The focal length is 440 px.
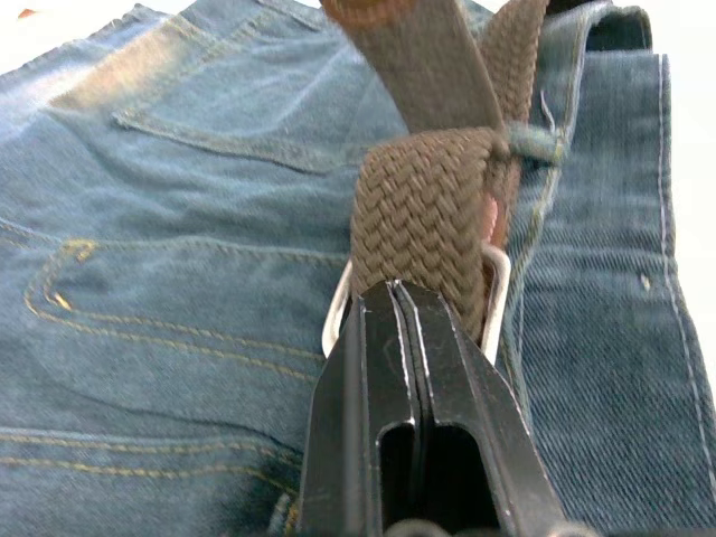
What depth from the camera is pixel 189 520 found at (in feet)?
0.33

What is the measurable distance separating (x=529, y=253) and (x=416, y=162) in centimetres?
5.7

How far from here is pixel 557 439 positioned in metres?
0.10

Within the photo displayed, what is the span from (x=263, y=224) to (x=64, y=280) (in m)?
0.08

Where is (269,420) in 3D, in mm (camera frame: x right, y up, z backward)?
(-22, -38, -110)

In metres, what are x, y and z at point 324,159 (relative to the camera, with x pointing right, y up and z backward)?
(-0.014, 0.048, -0.193)

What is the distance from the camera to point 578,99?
0.17m

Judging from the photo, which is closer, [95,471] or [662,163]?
[95,471]

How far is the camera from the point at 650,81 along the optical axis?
169 mm

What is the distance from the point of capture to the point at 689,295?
12.6cm

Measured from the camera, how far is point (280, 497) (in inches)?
3.98

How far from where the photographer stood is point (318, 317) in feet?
0.41

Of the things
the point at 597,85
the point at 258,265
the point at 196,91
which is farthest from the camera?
the point at 196,91

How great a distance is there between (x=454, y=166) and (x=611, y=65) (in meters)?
0.13

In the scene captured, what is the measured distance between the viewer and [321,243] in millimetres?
148

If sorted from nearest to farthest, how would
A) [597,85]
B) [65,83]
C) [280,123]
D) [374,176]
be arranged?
[374,176], [597,85], [280,123], [65,83]

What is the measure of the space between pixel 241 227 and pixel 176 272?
28 millimetres

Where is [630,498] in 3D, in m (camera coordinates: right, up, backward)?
(0.059, -0.050, -0.094)

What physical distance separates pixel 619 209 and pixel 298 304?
0.365ft

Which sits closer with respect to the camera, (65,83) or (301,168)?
(301,168)

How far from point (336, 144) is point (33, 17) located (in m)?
0.55

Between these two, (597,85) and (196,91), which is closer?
(597,85)

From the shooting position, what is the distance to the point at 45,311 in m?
0.15
